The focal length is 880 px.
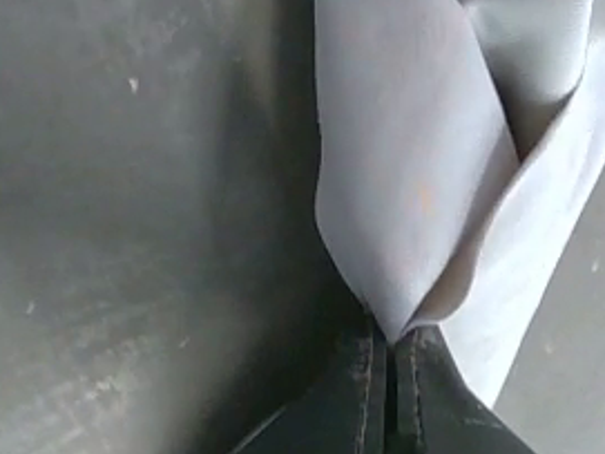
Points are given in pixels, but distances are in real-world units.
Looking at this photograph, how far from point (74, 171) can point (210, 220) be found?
2.5 cm

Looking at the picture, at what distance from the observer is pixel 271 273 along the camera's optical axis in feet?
0.506

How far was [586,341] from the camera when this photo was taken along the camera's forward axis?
22.5cm

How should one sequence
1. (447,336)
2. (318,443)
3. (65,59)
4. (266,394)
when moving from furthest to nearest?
(266,394) → (447,336) → (65,59) → (318,443)

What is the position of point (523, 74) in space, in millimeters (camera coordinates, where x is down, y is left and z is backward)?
(-23, -33, -127)

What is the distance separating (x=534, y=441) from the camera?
0.239 m

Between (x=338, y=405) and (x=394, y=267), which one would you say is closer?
(x=338, y=405)

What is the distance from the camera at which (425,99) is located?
123 millimetres

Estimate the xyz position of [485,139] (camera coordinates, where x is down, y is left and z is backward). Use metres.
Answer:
(-0.013, -0.027, -0.126)

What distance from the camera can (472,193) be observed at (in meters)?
0.129

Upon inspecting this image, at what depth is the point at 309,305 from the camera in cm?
16.3

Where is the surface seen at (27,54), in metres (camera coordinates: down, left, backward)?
(-0.022, 0.034, -0.113)

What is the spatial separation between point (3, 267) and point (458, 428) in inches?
2.74

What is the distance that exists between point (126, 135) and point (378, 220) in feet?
0.127

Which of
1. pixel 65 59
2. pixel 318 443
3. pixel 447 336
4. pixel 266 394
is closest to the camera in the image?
pixel 318 443

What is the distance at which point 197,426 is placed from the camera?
0.164m

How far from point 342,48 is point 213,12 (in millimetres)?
19

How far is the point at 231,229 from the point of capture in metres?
0.144

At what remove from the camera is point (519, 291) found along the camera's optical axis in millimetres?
151

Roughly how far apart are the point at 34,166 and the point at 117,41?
2.0 cm

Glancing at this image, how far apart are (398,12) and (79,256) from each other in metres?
0.058

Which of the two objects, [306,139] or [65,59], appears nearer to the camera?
[65,59]

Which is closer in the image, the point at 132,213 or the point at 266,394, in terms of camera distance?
the point at 132,213
